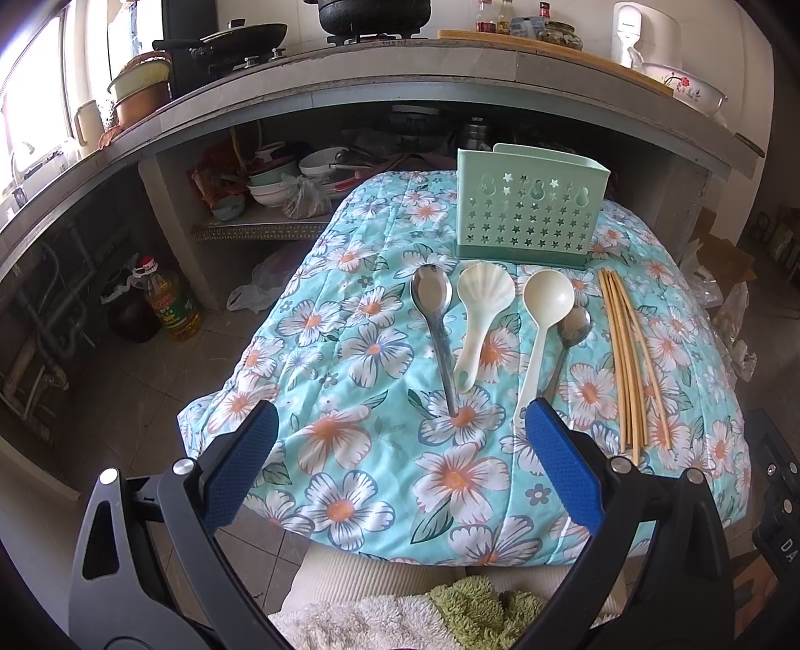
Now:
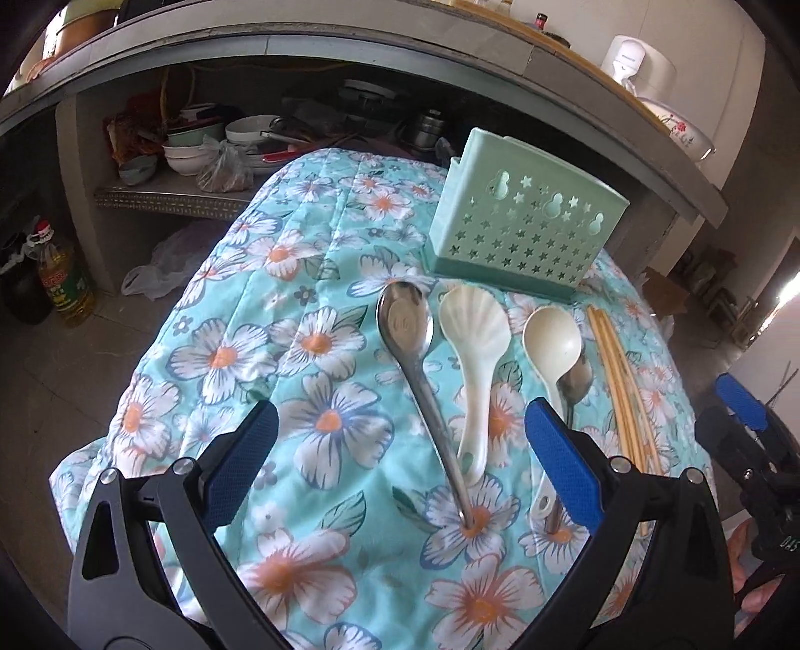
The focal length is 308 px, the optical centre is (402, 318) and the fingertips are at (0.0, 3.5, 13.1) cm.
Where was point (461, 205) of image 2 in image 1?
[464, 205]
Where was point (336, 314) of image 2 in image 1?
[384, 289]
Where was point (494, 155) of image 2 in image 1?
[476, 165]
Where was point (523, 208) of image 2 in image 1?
[512, 197]
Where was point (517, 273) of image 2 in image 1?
[526, 249]
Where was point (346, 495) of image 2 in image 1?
[378, 392]
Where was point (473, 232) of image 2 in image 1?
[480, 223]
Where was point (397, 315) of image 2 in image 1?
[424, 287]
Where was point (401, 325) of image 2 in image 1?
[426, 293]
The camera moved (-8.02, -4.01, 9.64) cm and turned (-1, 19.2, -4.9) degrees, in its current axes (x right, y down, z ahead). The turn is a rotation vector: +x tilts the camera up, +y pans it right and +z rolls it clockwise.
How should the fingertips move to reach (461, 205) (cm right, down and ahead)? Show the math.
Same point in image 1: (464, 205)
Lens distortion: small
Without the rotation = (464, 205) rotated by (1, -19.2, 4.9) degrees = (370, 202)
Parallax in x = 370 − 461 = -91 px
Pixels from centre = 370 − 402 = -32 px
Depth = (focal length × move right − pixels from centre × move ahead) ÷ parallax = (308 × (-8.02) − (-32) × 9.64) ÷ (-91) = (-2470.16 − (-308.48)) ÷ (-91) = -2161.68 ÷ (-91) = 23.8 cm
Right of the camera ≈ 4.9 cm
Down from the camera ≈ -9.2 cm
From the fingertips = (right, down, depth) − fingertips = (4.9, -9.2, 23.8) − (0.0, 3.5, 13.1) = (4.9, -12.7, 10.7) cm
Would closing now pinch that exact spot? no
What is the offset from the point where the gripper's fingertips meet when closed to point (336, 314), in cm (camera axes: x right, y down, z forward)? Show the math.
Same point in image 1: (384, 289)
Lens distortion: small
Without the rotation = (384, 289) rotated by (1, -19.2, 4.9) degrees = (277, 275)
Parallax in x = 277 − 336 = -59 px
Pixels from centre = 277 − 402 = -125 px
Depth = (focal length × move right − pixels from centre × move ahead) ÷ parallax = (308 × (-8.02) − (-125) × 9.64) ÷ (-59) = (-2470.16 − (-1205)) ÷ (-59) = -1265.16 ÷ (-59) = 21.4 cm
Right of the camera = (x − centre x) × depth ÷ focal length = (336 − 402) × 21.4 ÷ 308 = -4.6 cm
Down from the camera = (y − centre y) × depth ÷ focal length = (314 − 318) × 21.4 ÷ 308 = -0.3 cm
From the fingertips = (right, down, depth) − fingertips = (-4.6, -0.3, 21.4) − (0.0, 3.5, 13.1) = (-4.6, -3.8, 8.3) cm
Would closing now pinch that exact spot? no
